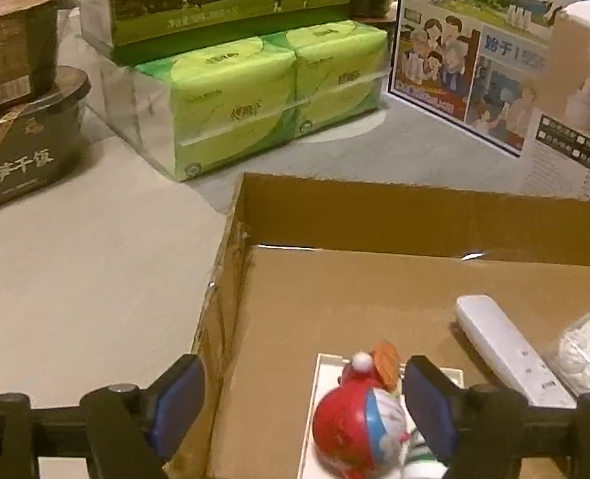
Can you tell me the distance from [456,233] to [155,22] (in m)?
0.300

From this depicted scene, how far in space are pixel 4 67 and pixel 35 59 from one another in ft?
0.097

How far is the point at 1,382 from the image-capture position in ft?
0.869

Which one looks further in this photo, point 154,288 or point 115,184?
point 115,184

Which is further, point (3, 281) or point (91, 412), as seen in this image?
point (3, 281)

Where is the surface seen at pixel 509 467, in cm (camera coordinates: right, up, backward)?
(3.3, -3.6, -6.9)

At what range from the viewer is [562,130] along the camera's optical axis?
0.366 m

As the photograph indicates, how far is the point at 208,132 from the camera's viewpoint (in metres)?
0.414

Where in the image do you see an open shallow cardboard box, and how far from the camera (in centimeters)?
(457, 208), 33.5 centimeters

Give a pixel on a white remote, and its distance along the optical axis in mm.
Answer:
[512, 351], 275 mm

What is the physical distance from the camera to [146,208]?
404 millimetres

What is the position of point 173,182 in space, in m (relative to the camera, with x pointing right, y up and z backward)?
(-0.105, 0.049, -0.434)

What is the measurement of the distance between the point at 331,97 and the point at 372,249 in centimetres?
19.9

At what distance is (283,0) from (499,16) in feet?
0.704

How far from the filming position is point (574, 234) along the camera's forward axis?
341mm

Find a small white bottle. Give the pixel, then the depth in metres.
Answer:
[420, 467], 0.209 metres

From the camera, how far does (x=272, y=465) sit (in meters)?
0.239

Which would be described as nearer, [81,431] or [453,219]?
[81,431]

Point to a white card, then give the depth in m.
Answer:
[314, 464], 0.238 m

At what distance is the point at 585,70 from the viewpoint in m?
0.329

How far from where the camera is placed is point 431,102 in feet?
1.830
